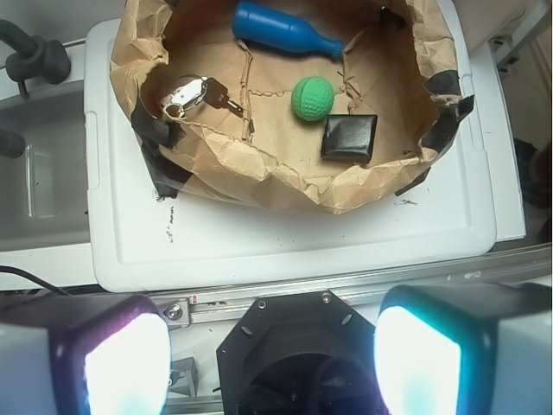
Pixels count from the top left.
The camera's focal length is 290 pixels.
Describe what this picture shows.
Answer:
A robot's gripper camera looks down at an open brown paper bag holding a few small items, set on a white plastic lid or board.
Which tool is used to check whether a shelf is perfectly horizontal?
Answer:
A spirit level
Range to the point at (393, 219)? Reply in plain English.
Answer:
It's 289 mm away.
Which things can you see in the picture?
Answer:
A blue bottle, a green ball, a small black square object and a set of keys are in a brown paper bag on a white surface.
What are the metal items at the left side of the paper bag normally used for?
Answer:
Opening locks
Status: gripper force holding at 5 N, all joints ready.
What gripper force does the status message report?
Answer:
5 N
